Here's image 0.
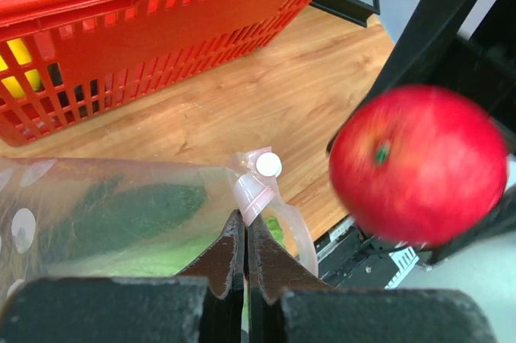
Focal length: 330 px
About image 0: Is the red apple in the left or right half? right
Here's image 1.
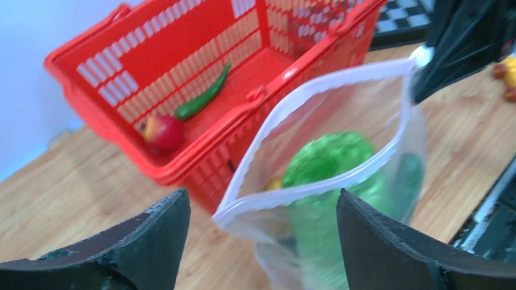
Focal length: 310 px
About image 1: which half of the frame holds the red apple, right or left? left
